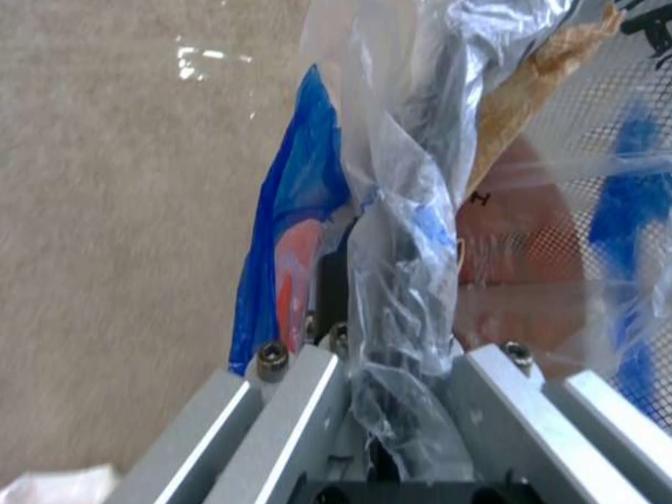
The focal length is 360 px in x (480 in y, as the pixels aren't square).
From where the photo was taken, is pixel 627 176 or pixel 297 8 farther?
pixel 297 8

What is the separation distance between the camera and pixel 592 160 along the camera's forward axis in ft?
0.604

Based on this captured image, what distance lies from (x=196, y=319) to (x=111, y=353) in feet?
0.277

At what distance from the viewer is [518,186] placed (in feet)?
0.655

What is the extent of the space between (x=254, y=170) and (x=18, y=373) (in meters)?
0.282

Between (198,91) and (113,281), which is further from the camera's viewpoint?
(198,91)

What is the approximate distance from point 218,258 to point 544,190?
341mm

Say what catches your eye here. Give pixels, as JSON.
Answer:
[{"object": "clear liner bag", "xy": [401, 226]}]

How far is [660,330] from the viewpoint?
175 mm

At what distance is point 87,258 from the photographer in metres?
0.358

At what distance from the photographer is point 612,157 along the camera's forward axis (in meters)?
0.179

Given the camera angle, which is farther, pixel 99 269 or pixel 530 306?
pixel 99 269

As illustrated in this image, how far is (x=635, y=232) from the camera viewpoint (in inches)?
7.12

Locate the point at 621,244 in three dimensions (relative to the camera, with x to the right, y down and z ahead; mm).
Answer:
(149, -3, 186)

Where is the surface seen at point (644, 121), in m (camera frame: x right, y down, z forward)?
(0.143, -0.045, 0.165)

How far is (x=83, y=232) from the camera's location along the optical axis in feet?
1.182

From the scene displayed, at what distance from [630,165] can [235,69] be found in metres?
0.434

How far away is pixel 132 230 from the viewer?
0.383 meters
